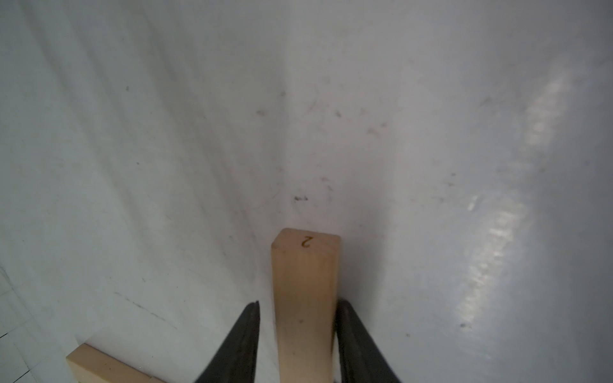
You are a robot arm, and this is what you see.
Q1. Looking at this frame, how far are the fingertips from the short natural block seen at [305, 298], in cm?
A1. 2.1

